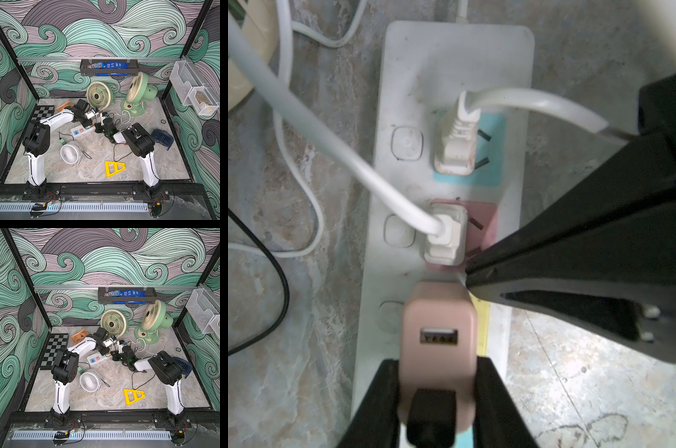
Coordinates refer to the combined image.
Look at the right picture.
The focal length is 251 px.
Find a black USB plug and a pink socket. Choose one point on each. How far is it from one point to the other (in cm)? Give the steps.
Black USB plug: pixel (431, 418), depth ≈ 6.8 cm
Pink socket: pixel (485, 217), depth ≈ 12.3 cm
Offset across the image ≈ 5.9 cm
Depth offset = 12.3 − 6.8 = 5.5 cm
Distance = √(offset across the image² + depth offset²) = √(5.9² + 5.5²) = 8.1 cm
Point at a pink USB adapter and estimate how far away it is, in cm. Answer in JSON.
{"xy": [440, 321], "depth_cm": 8.2}
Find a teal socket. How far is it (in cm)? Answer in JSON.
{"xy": [488, 170], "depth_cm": 12.3}
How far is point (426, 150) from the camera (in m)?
0.125
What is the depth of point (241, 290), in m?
0.162
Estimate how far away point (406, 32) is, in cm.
12.6
